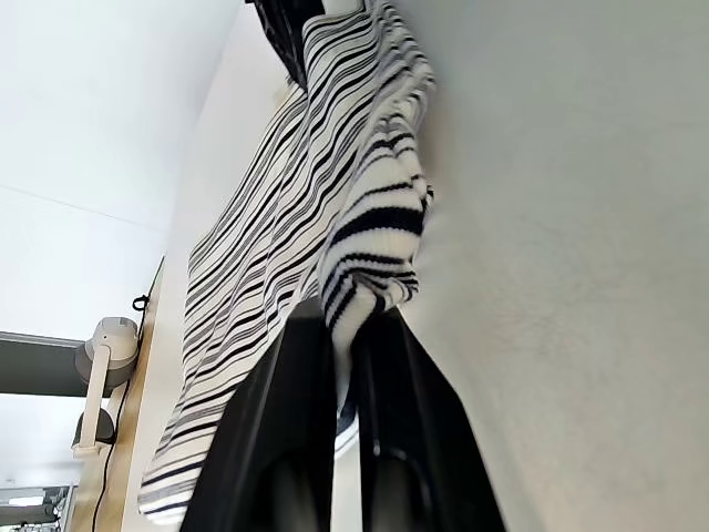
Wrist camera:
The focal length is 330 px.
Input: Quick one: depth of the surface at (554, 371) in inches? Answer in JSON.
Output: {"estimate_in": 3.8}
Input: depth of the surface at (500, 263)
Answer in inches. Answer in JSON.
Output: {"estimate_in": 4.4}
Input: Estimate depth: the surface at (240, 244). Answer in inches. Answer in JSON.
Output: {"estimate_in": 9.8}
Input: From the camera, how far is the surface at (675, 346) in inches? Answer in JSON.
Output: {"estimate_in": 3.2}
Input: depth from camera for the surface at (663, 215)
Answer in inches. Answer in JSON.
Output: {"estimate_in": 3.5}
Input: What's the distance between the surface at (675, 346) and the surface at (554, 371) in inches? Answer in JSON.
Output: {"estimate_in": 1.1}
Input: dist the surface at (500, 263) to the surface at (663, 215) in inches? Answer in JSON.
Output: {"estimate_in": 1.7}
